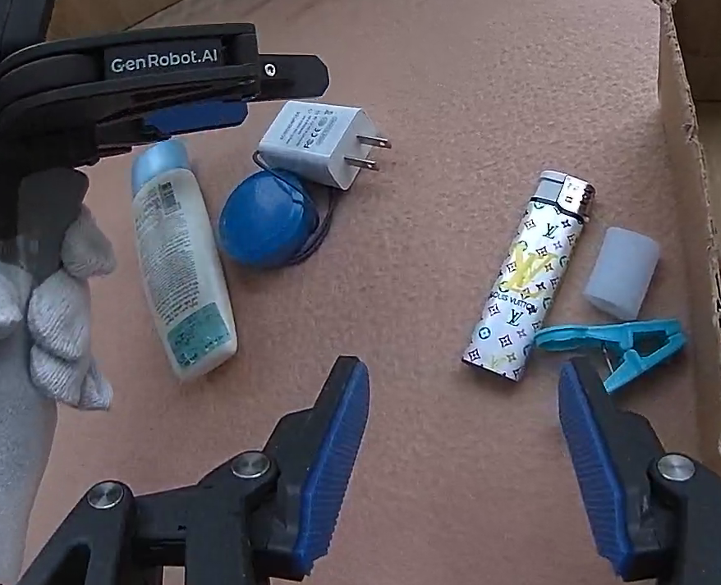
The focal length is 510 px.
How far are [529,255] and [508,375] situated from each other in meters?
0.045

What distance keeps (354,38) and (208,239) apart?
143 mm

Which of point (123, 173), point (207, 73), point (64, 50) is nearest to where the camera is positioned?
point (64, 50)

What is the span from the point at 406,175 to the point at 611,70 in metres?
0.108

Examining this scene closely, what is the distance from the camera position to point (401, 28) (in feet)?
0.849

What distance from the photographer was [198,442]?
236 mm

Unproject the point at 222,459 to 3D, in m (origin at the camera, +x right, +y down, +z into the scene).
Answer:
(-0.068, 0.079, 0.227)

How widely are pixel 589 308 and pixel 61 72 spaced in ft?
0.625

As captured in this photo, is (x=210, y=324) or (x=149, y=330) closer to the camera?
(x=210, y=324)

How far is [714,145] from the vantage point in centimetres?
15.8

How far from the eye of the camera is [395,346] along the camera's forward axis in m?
0.204

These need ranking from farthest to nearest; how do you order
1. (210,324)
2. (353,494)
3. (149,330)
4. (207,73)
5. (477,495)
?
(149,330)
(210,324)
(353,494)
(477,495)
(207,73)

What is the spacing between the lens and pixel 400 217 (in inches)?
8.68

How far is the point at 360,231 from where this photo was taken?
22.8 cm

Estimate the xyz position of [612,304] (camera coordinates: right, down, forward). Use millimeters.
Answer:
(86, 6, 159)

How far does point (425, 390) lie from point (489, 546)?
0.214 feet

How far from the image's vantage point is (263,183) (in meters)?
0.242

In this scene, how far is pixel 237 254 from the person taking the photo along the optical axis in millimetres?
239

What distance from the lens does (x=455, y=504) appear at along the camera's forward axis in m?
0.174

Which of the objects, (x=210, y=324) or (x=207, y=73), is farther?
(x=210, y=324)

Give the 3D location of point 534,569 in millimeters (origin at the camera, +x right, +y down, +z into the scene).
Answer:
(56, 101, 154)

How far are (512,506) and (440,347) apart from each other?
0.067 m

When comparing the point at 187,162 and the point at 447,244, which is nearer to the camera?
the point at 447,244
